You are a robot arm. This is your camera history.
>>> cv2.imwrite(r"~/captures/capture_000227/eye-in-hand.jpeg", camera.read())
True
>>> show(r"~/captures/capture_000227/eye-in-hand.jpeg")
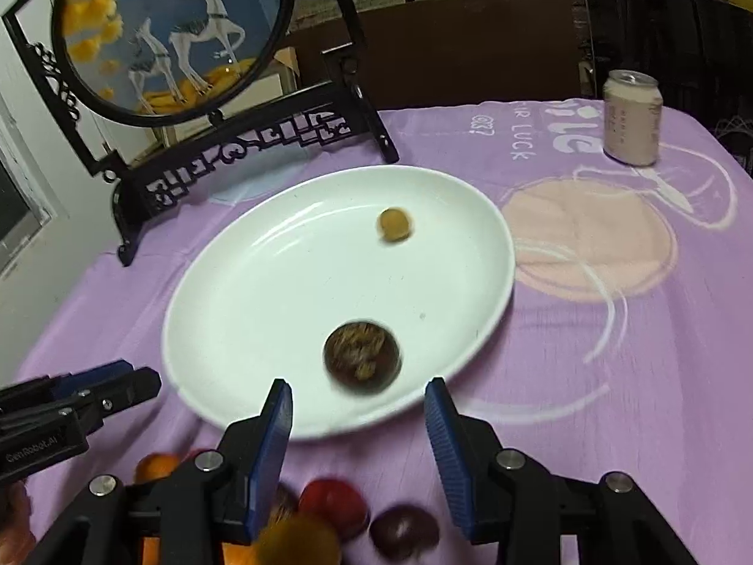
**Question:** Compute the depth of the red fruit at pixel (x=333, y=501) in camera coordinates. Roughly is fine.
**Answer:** 15 cm.

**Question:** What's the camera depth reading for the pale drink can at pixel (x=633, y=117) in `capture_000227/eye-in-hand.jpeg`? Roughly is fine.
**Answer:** 26 cm.

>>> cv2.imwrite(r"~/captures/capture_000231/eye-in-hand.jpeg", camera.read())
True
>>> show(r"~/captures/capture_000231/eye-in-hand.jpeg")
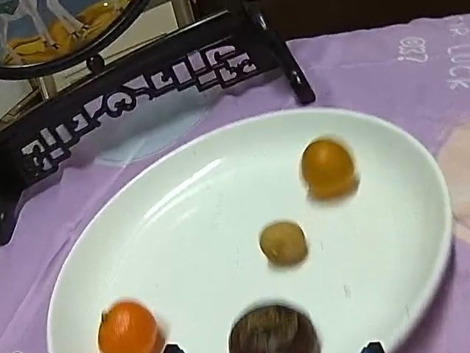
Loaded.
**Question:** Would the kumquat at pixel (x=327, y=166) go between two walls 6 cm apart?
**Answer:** Yes.

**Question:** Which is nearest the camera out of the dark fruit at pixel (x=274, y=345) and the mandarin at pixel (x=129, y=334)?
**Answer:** The dark fruit.

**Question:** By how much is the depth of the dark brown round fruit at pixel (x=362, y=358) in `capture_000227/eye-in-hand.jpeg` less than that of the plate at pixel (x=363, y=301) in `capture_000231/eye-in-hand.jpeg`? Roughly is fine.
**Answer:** 3 cm.

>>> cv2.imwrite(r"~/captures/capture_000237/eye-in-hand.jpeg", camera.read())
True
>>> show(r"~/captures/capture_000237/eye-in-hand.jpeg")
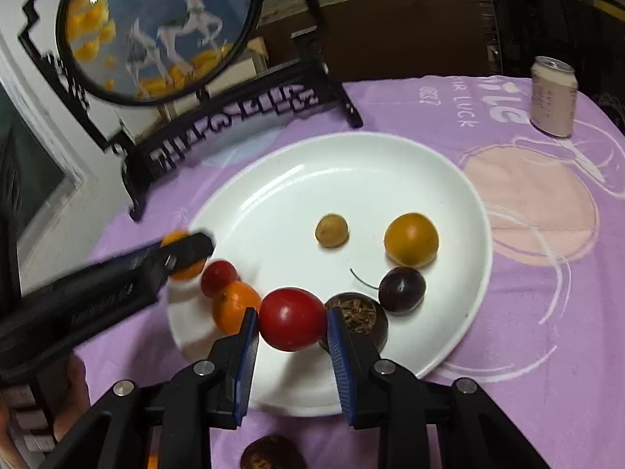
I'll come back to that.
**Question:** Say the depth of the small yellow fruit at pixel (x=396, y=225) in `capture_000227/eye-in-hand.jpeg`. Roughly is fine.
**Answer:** 29 cm.

